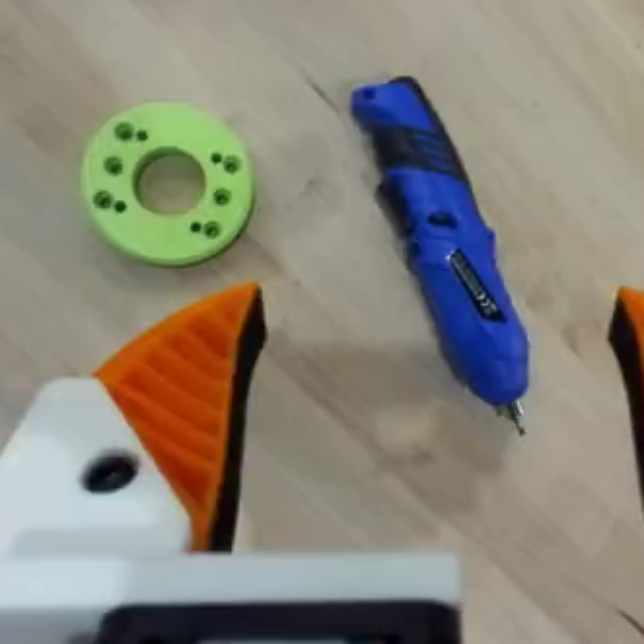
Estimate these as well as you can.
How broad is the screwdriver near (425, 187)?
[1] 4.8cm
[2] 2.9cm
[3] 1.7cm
[1] 4.8cm
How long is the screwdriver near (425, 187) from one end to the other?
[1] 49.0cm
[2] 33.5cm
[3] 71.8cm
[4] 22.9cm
[4] 22.9cm
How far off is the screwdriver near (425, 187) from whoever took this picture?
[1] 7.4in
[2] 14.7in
[2] 14.7in
